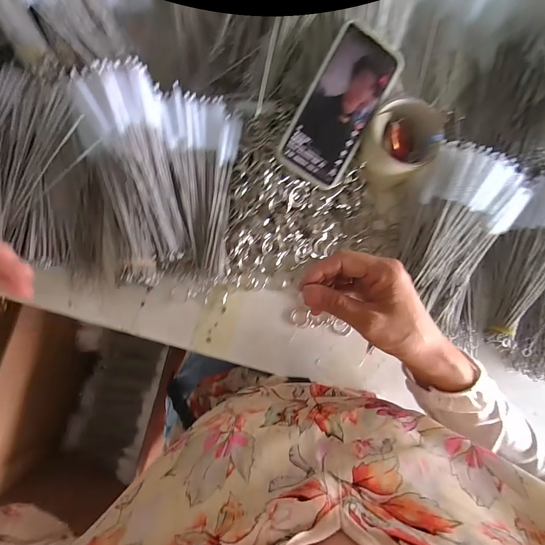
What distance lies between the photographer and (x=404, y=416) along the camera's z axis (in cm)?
24.7

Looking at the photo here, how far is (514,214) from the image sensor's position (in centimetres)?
34.0

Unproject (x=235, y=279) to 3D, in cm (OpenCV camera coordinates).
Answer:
(-4.7, 0.9, 38.2)

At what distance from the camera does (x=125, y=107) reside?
1.004ft

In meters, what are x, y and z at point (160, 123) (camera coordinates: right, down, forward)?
(-0.123, -0.163, 0.329)

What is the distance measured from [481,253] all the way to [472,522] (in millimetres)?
281

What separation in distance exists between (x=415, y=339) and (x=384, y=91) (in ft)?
0.918

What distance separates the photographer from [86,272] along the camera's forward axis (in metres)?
0.366

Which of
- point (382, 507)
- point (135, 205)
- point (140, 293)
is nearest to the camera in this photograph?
point (382, 507)

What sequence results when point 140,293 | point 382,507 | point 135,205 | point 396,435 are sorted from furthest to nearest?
1. point 140,293
2. point 135,205
3. point 396,435
4. point 382,507

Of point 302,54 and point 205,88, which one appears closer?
point 302,54

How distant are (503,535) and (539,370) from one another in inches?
11.58

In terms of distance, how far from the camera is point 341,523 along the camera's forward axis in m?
0.170

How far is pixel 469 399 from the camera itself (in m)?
0.245

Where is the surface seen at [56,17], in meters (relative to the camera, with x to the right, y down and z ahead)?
(-0.242, -0.286, 0.337)

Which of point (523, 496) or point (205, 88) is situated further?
point (205, 88)

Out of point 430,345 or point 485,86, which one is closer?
point 430,345

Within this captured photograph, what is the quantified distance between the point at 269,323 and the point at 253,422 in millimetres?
152

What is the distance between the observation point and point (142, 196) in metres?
0.333

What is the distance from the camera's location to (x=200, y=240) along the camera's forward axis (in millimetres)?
359

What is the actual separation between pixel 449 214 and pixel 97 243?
1.368ft

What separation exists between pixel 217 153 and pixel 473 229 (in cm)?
30.9

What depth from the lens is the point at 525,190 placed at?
1.067 feet
